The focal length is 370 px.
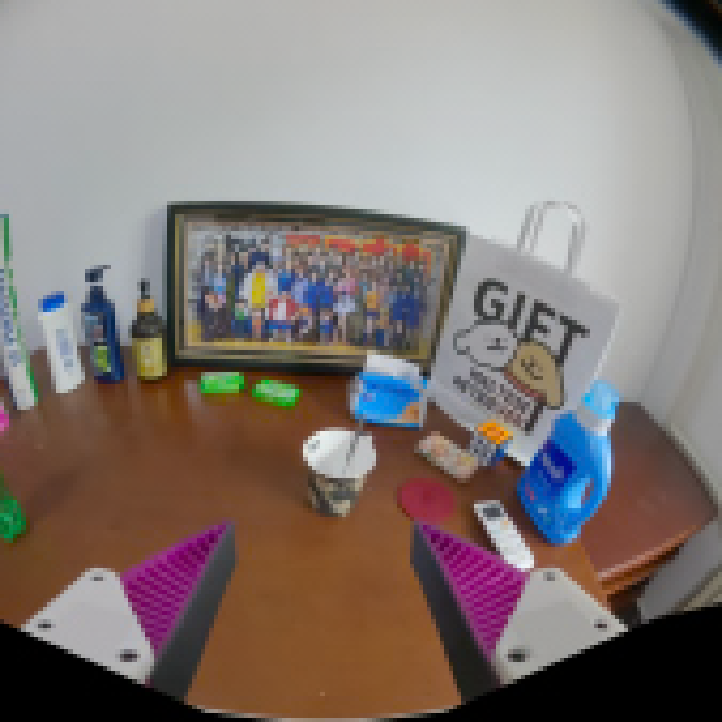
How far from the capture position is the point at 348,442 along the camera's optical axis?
1.675 feet

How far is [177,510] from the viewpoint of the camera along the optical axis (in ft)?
1.44

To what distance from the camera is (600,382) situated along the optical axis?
0.46m

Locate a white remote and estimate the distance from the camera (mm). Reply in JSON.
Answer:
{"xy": [506, 531], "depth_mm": 480}

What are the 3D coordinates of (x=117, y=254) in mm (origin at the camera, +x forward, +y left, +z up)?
(684, 536, 253)

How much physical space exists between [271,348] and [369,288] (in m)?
0.24

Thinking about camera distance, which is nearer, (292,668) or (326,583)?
(292,668)

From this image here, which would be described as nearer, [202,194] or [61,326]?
[61,326]

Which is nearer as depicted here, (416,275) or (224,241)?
(224,241)

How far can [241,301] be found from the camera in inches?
28.88

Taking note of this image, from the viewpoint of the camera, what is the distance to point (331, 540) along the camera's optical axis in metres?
0.45

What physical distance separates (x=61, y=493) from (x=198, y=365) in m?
0.41

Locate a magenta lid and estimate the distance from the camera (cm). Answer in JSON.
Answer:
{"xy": [425, 501], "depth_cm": 53.3}

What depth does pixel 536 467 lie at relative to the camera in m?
0.53

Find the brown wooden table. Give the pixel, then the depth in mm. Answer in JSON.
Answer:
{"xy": [275, 553], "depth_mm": 418}

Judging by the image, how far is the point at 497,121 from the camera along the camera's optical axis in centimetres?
69.6

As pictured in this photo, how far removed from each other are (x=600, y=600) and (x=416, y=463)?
0.41 m

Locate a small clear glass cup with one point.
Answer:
(343, 463)

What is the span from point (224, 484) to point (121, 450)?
19.5 cm

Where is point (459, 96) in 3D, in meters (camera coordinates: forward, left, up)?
(0.656, -0.236, 0.597)

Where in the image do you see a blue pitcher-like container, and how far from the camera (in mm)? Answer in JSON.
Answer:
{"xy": [570, 467], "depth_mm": 463}

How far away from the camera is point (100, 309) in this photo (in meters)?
0.57
